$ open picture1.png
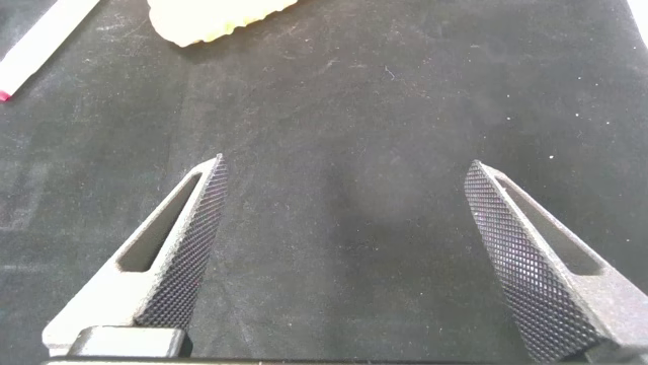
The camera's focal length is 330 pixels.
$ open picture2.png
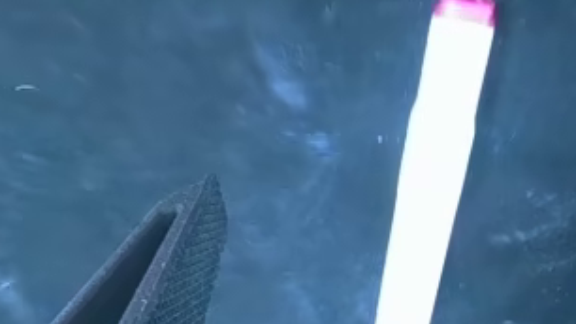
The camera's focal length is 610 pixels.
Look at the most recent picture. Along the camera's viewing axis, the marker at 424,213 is 16 centimeters out.
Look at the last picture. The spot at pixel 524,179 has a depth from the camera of 16 centimeters.
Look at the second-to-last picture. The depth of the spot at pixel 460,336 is 18 centimeters.
